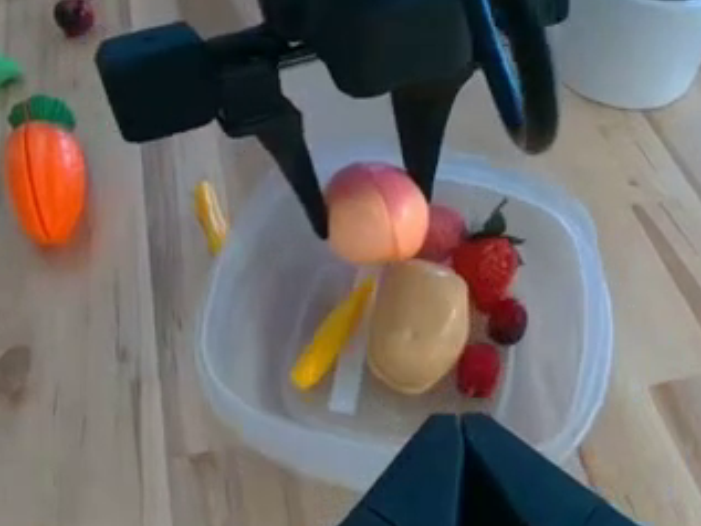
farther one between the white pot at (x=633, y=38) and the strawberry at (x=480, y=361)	The white pot
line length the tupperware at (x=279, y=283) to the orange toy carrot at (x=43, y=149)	5.4 in
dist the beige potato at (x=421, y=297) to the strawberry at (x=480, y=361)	1.8 in
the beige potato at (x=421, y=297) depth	12.4 in
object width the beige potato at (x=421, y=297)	1.7 in
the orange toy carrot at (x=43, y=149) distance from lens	14.2 in
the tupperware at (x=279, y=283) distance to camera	14.6 in
